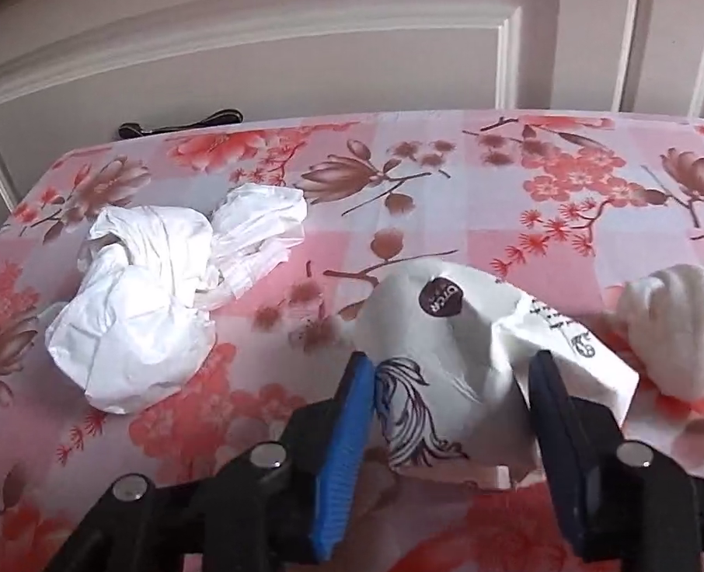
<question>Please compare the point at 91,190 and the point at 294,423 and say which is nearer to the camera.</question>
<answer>the point at 294,423</answer>
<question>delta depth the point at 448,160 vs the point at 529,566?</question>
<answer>0.148 metres</answer>
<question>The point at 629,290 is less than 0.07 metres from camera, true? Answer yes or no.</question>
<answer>no</answer>
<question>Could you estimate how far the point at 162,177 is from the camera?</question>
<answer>0.304 metres</answer>
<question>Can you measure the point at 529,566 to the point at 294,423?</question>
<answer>0.085 metres</answer>
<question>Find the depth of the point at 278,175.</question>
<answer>0.281 metres</answer>
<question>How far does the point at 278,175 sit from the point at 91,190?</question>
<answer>0.154 metres</answer>
